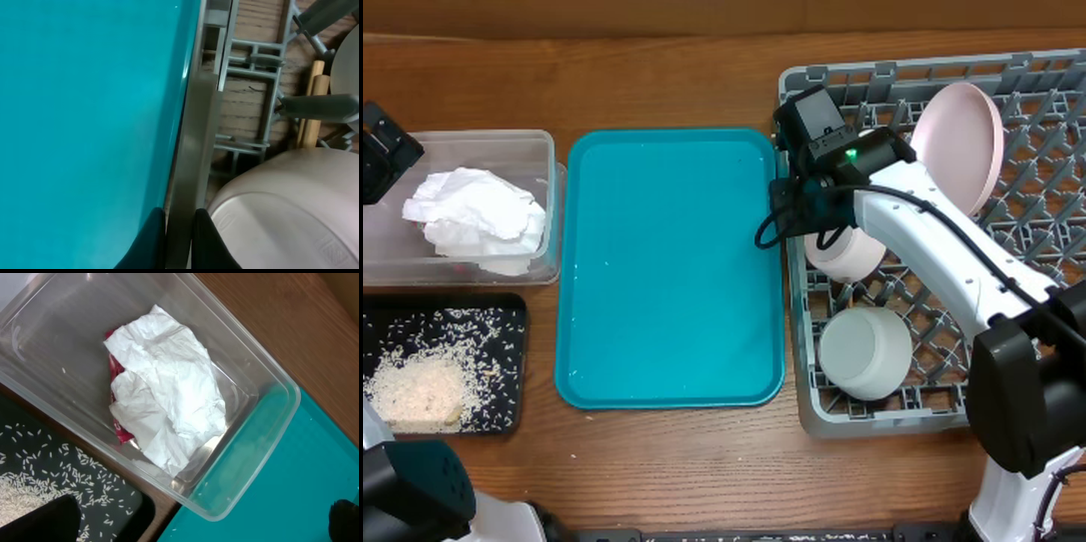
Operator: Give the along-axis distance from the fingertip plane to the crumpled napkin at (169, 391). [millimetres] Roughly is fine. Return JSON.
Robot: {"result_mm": 214}
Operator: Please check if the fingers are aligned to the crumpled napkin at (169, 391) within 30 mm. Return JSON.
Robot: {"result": false}
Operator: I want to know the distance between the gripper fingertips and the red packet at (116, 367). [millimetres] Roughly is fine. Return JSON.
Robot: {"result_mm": 237}
